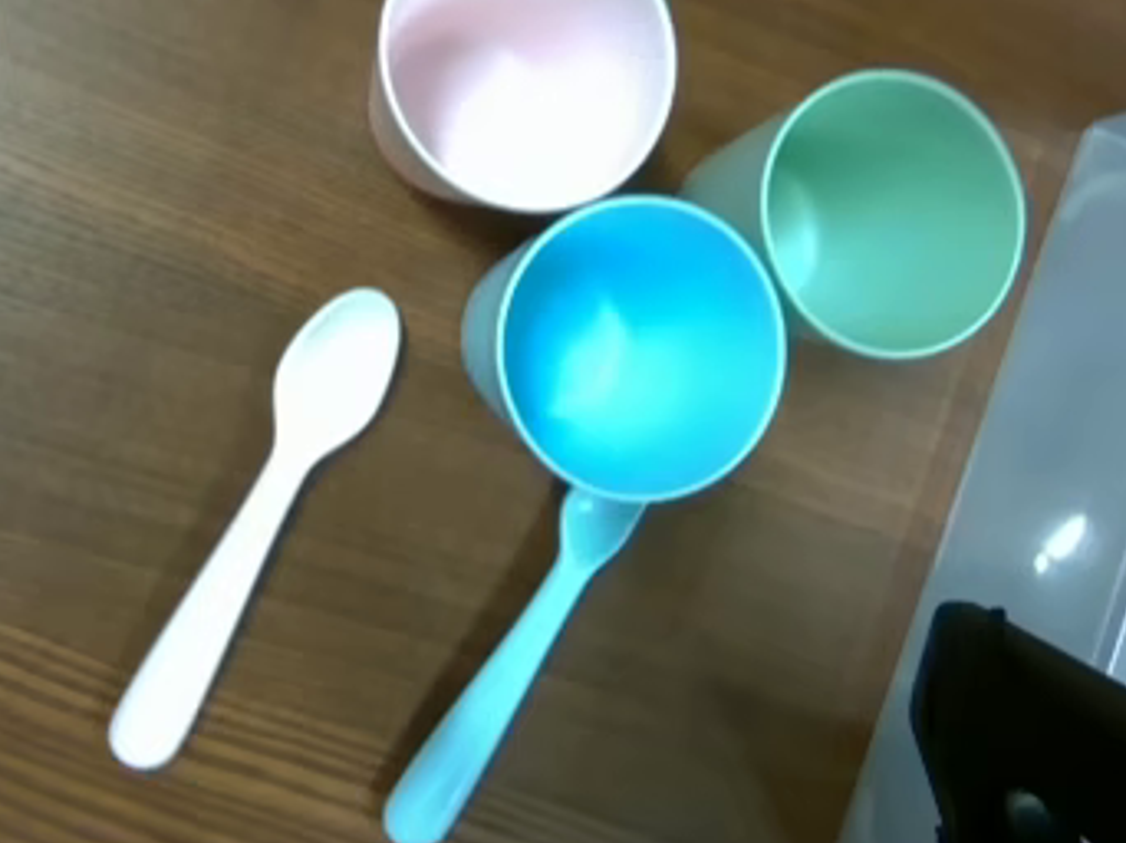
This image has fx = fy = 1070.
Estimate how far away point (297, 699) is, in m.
0.332
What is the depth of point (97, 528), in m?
0.323
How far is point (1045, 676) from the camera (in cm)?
7.8
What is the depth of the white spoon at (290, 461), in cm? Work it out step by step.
True size ~ 16.0 cm
Edge pixels: (138, 767), (376, 290)
Apparent size = sqrt((376 - 138)**2 + (767 - 290)**2) = 533 px
Depth = focal length * true size / apparent size = 1070 * 16.0 / 533 = 32.1 cm
